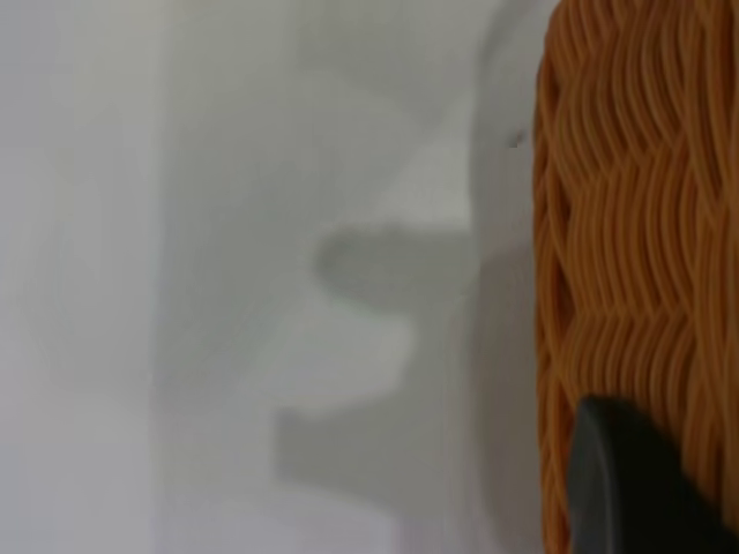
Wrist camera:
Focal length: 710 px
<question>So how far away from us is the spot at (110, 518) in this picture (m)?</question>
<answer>0.284</answer>
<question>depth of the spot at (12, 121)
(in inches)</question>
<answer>11.0</answer>
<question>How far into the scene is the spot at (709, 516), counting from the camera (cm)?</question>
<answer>9.3</answer>
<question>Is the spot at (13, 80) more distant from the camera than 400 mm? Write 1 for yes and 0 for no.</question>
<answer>0</answer>
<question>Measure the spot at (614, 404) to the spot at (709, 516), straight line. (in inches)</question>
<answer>1.3</answer>
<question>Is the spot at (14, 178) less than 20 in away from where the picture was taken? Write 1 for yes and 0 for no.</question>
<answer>1</answer>
